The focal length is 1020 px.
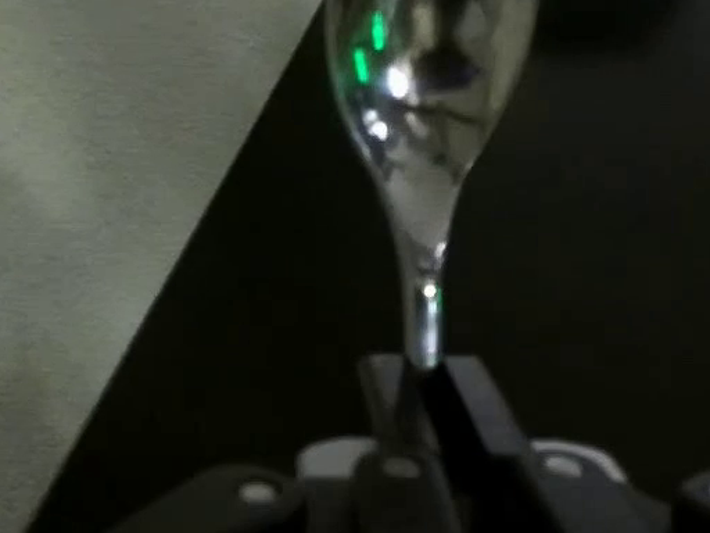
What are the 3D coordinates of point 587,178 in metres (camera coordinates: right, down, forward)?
(0.097, -0.037, 0.448)

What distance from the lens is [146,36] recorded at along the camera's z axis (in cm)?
49.9

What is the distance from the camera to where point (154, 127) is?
0.499 meters

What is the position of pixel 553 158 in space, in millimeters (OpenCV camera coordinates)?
(86, -47, 465)

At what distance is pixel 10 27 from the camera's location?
416mm

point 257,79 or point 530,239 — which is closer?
point 530,239

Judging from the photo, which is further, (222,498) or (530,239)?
(530,239)

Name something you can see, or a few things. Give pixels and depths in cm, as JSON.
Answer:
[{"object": "spoon", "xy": [431, 20], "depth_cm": 17.0}]

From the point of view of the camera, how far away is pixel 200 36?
0.541 meters

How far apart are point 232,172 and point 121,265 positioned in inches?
4.15

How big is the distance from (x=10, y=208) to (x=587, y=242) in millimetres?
234

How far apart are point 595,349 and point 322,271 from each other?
0.136 meters

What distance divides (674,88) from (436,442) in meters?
0.357

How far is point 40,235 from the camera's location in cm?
42.5

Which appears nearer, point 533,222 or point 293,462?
point 293,462

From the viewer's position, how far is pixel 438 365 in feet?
0.555

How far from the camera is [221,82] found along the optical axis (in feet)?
1.820

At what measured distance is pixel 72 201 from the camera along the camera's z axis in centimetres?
44.4
